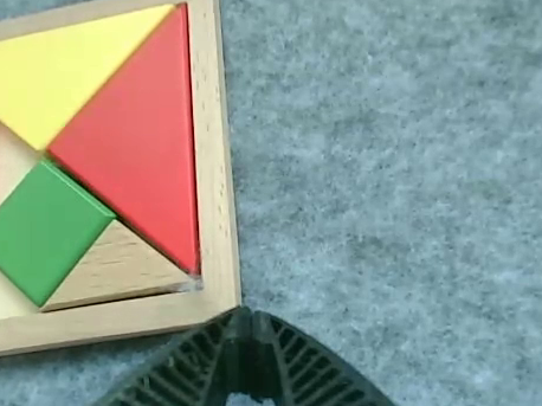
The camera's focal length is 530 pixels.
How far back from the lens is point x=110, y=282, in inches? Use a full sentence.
Point x=110, y=282 has a depth from the camera of 6 inches.

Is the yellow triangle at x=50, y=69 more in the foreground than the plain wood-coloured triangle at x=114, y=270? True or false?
False.

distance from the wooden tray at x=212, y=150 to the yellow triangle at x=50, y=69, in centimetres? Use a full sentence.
The real-world distance between the wooden tray at x=212, y=150 and the yellow triangle at x=50, y=69 is approximately 7 centimetres.

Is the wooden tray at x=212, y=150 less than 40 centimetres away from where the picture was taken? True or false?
True.

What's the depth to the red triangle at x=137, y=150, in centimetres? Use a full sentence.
In this image, the depth of the red triangle at x=137, y=150 is roughly 16 centimetres.

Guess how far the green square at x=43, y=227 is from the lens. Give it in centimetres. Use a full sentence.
Seen from the camera, the green square at x=43, y=227 lies at a depth of 16 centimetres.

